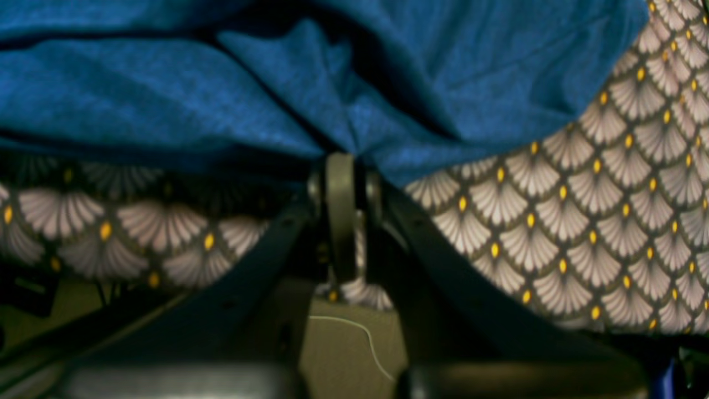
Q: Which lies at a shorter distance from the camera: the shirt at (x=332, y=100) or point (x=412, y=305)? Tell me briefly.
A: Point (x=412, y=305) is closer to the camera.
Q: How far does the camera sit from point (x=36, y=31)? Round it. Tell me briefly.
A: Roughly 11 centimetres.
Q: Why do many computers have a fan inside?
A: The fan moves air over the parts to keep them from overheating.
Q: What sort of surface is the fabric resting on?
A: It is resting on a dark surface with a repeating pale fan or scallop pattern and small yellow dots.
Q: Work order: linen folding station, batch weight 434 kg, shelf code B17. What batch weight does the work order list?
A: 434 kg
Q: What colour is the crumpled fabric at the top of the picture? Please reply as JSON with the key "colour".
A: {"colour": "blue"}
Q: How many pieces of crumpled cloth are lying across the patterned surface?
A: There is one piece of crumpled cloth.
